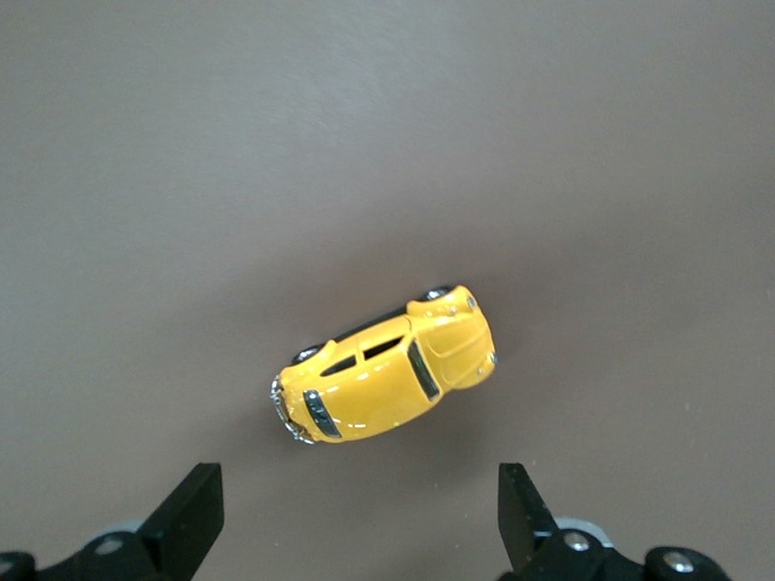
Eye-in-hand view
Before approaching the car, how far must I move horizontally and vertically to be lined up in centimeters? Digits only. Count right and up as positive.
(-0.6, +1.8)
How far from the camera would you say the car is in centimeters? Digits only.
20.7
